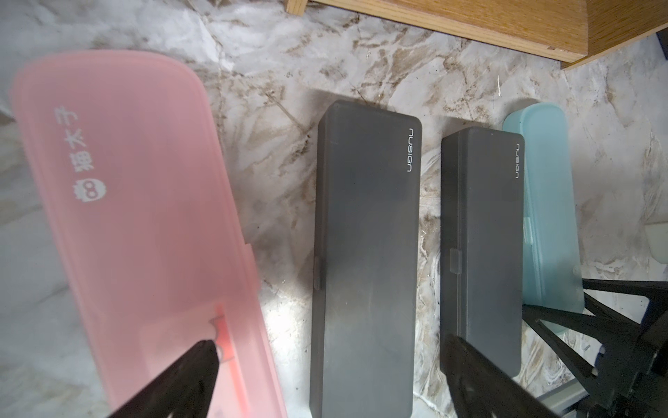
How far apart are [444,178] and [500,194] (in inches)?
1.76

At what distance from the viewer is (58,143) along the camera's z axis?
97 mm

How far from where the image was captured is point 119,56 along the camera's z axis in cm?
10.7

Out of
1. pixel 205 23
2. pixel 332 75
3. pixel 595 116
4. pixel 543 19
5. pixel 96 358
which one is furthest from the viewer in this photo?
pixel 595 116

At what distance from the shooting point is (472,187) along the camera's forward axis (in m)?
0.18

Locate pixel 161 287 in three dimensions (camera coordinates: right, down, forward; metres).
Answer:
(-0.081, 0.031, 0.112)

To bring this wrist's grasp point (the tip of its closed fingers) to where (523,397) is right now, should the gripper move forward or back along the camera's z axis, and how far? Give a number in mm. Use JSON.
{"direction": "back", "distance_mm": 33}

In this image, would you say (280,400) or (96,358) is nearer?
(96,358)

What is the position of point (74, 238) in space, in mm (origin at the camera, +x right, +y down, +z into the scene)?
(-109, 8, 100)

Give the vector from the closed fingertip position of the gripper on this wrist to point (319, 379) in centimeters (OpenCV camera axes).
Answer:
(-0.6, 4.1, 4.6)

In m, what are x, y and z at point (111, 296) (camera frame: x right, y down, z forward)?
(-0.099, 0.033, 0.106)

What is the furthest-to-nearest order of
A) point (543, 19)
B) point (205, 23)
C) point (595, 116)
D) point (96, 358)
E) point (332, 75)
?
1. point (595, 116)
2. point (543, 19)
3. point (332, 75)
4. point (205, 23)
5. point (96, 358)

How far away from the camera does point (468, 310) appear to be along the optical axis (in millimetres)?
181

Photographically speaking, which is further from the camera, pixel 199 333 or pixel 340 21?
pixel 340 21

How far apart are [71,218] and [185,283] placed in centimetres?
5.2

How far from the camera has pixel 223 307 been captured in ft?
0.40

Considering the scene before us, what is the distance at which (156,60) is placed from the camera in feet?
0.37

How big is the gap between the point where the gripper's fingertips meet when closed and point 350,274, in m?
0.05

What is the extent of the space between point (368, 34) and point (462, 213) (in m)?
0.14

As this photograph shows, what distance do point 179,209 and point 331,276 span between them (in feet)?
0.28

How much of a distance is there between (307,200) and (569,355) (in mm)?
267

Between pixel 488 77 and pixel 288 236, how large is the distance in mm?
230

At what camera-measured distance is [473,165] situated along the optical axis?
7.03 inches

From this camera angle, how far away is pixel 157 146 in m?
0.11

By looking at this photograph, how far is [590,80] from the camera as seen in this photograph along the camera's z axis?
0.922 ft

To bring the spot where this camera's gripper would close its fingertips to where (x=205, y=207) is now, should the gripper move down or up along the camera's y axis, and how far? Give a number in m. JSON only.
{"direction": "up", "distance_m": 0.055}

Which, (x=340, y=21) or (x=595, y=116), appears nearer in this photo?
(x=340, y=21)
